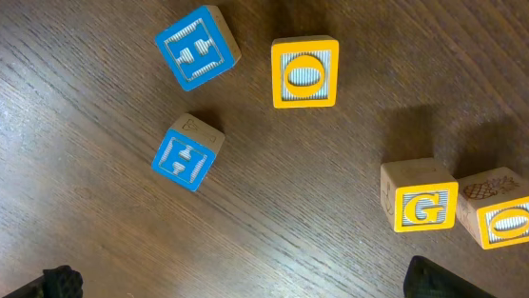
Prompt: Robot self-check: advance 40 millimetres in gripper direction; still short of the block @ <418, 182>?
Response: yes

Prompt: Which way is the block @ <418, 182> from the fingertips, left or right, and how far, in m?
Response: 0.100 metres right.

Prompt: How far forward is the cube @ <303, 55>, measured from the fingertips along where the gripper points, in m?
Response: Around 0.078 metres to go.

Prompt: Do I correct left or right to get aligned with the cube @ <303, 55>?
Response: Hmm, right.

